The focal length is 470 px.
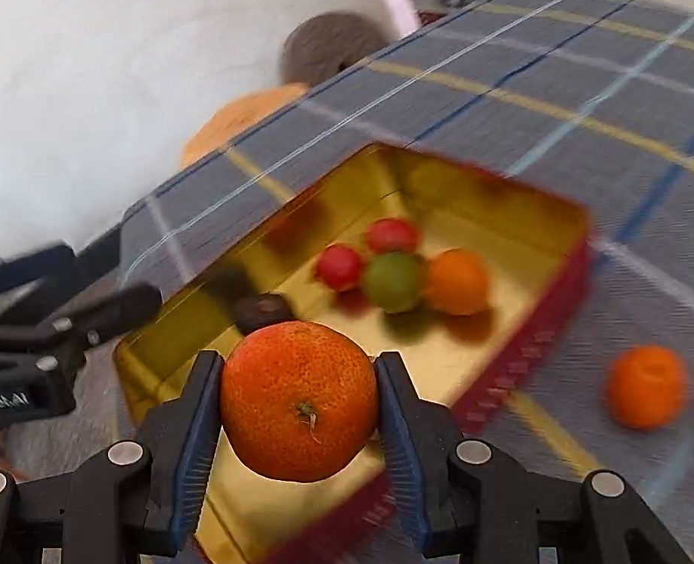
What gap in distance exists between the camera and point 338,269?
282 mm

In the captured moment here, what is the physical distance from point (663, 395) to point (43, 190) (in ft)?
5.952

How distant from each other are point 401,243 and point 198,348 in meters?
0.151

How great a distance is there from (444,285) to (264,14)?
1610 millimetres

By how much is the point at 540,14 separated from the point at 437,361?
0.522 m

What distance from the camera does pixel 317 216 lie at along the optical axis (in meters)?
0.318

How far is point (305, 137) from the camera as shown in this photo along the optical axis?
1.550ft

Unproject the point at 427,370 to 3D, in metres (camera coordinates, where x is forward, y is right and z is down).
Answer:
(0.241, 0.043, 0.047)

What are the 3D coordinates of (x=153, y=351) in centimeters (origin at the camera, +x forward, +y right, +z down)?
(27.9, -12.3, 4.7)

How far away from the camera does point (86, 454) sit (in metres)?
1.106

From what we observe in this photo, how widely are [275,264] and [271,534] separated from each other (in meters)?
0.177

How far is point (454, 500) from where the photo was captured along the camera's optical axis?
69 mm

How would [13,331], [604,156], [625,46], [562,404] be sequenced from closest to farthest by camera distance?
[13,331]
[562,404]
[604,156]
[625,46]

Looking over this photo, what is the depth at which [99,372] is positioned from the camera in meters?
1.333

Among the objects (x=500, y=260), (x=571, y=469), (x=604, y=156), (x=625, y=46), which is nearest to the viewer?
(x=571, y=469)

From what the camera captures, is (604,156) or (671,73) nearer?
(604,156)

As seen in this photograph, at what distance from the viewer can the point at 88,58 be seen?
1.266 metres

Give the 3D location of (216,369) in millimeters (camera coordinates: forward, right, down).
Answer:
(104, -30, 21)

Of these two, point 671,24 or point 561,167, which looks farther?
point 671,24

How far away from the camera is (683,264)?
218 millimetres

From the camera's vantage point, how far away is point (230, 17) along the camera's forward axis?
4.671ft

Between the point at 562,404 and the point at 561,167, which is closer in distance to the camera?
the point at 562,404

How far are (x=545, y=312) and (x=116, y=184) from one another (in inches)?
67.13
